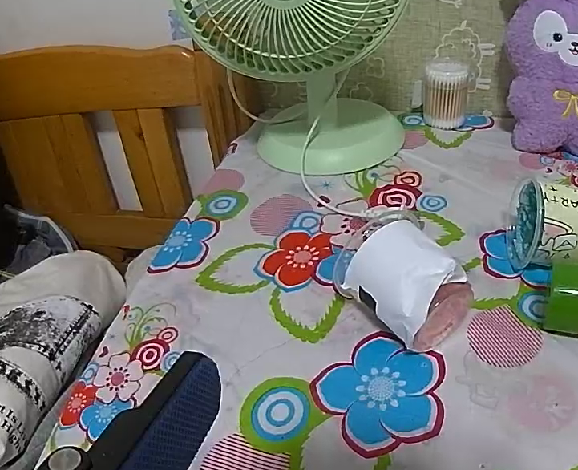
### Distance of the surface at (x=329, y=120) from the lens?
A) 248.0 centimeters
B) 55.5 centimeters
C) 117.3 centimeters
B)

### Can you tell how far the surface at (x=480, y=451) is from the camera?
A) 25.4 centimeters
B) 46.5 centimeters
A)

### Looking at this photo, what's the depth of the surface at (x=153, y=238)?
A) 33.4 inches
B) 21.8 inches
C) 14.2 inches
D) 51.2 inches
A)

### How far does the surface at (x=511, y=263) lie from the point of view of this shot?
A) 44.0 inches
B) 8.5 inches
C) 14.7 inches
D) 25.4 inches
C)

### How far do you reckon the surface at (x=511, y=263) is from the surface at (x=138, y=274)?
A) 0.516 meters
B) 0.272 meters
A)

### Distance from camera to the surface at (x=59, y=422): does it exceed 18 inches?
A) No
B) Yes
A)

